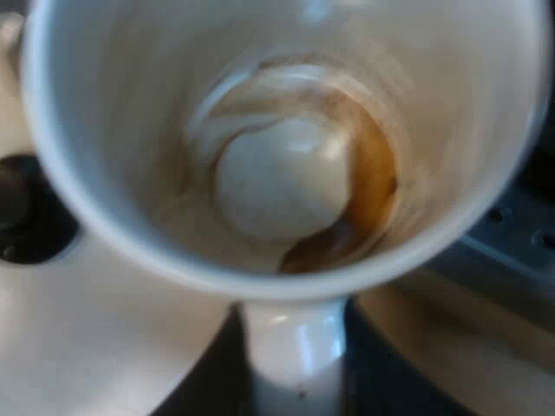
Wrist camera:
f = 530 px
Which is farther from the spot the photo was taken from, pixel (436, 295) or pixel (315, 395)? Pixel (436, 295)
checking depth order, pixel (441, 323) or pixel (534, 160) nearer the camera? Pixel (534, 160)
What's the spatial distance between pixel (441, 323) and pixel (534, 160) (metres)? 0.085m
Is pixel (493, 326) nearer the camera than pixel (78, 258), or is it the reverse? Pixel (493, 326)
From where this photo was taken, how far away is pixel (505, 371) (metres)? 0.240m
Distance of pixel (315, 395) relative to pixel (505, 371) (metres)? 0.185m
